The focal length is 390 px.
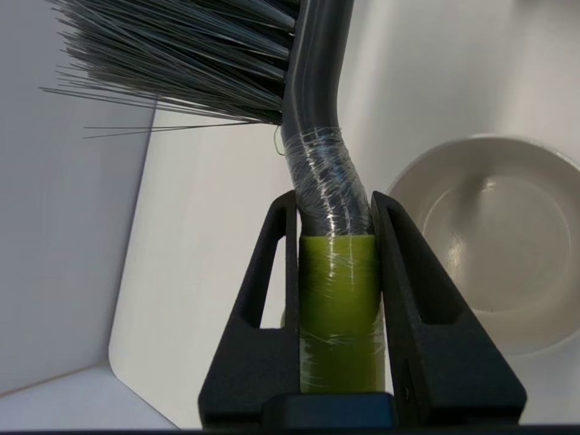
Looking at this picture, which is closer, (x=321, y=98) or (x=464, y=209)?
(x=321, y=98)

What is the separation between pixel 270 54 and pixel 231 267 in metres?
0.263

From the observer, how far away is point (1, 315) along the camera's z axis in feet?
1.170

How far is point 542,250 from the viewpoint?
0.221 metres

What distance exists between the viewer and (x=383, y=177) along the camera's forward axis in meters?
0.283

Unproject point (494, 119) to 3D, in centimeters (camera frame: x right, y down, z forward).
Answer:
(13.0, -6.2, 24.2)

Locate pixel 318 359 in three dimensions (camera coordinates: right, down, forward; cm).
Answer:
(0.8, 3.7, 10.1)

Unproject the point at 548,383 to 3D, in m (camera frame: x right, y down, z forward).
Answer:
(0.155, 0.099, 0.222)

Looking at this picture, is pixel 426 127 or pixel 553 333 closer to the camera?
pixel 553 333

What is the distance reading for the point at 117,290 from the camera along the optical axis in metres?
0.455

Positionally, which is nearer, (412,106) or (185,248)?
(412,106)

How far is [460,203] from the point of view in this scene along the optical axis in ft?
0.805

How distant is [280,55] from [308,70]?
1.4 cm

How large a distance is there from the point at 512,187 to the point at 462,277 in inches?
2.48

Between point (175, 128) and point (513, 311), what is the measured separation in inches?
13.61

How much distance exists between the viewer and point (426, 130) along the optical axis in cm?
26.6

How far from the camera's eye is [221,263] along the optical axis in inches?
14.60

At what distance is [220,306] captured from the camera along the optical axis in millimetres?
371

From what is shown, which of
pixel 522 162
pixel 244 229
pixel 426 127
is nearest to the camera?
pixel 522 162

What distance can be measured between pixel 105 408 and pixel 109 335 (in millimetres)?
97

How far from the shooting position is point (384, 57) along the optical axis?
28.4cm

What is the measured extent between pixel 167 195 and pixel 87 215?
0.078m

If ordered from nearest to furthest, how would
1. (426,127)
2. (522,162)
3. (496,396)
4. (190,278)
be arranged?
(496,396) → (522,162) → (426,127) → (190,278)
